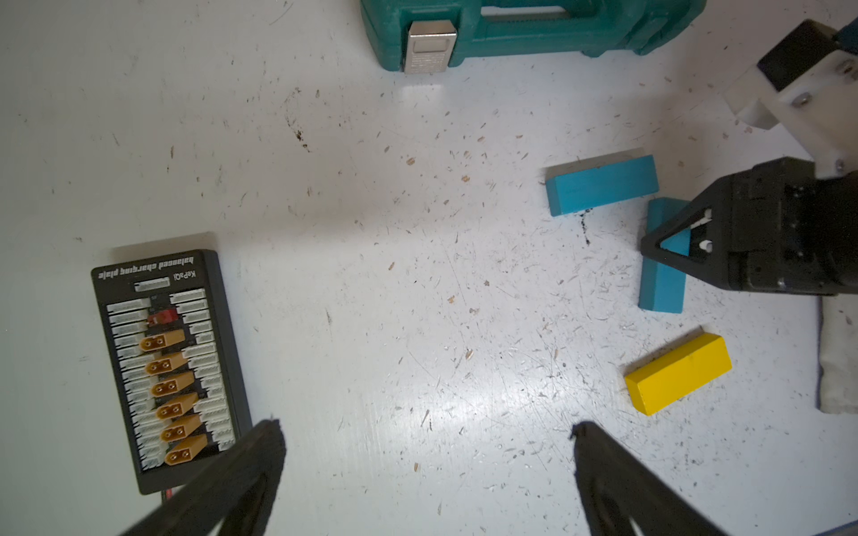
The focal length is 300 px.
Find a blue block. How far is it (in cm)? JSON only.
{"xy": [597, 186], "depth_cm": 24.1}
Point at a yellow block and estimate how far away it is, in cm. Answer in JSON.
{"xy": [695, 363], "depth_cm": 26.1}
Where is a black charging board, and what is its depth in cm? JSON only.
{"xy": [168, 287], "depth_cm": 19.7}
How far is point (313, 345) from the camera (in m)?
0.228
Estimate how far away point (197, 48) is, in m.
0.214
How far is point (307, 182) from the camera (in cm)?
22.6
